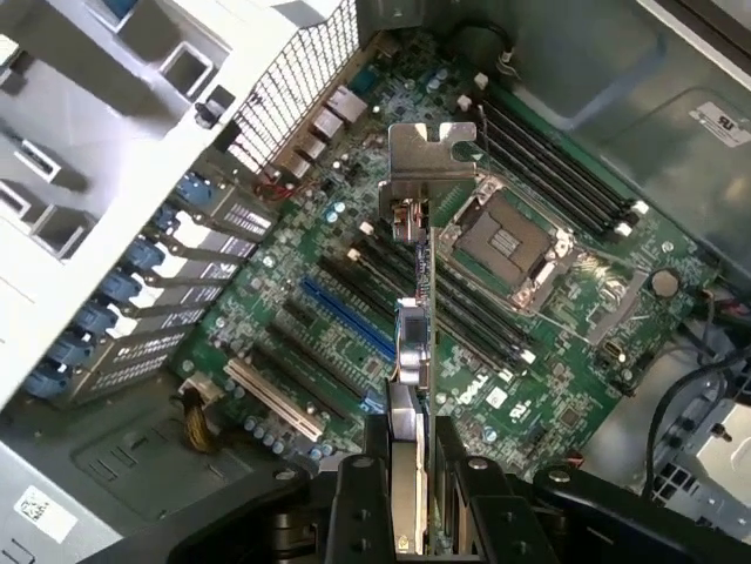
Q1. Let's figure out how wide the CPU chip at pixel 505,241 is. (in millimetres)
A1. About 55 millimetres

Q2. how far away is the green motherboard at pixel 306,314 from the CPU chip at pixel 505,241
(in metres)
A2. About 0.156 metres

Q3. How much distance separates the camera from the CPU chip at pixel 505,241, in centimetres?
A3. About 34.2 centimetres

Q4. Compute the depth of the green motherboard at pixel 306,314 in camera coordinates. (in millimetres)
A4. About 337 millimetres

